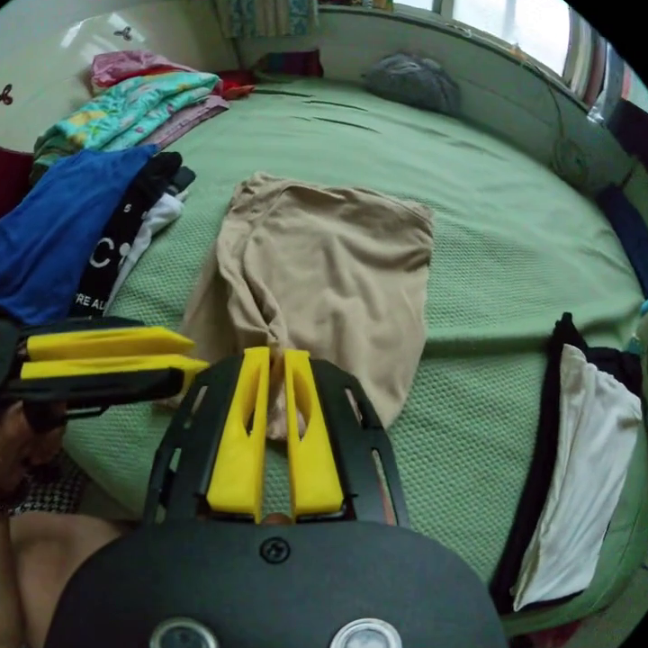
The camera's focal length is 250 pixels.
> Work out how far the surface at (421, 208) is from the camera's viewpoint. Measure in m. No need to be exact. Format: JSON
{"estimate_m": 0.35}
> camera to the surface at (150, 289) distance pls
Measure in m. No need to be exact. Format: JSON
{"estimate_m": 0.29}
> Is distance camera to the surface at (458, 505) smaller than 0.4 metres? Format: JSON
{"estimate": true}
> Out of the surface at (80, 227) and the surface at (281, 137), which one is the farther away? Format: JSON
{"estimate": "surface at (281, 137)"}
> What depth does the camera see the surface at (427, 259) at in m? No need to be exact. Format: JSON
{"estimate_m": 0.33}
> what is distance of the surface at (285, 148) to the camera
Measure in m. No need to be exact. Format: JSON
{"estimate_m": 0.50}
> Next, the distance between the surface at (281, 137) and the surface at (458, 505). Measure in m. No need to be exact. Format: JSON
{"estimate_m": 0.77}
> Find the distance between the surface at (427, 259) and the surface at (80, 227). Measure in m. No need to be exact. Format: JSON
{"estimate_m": 0.48}
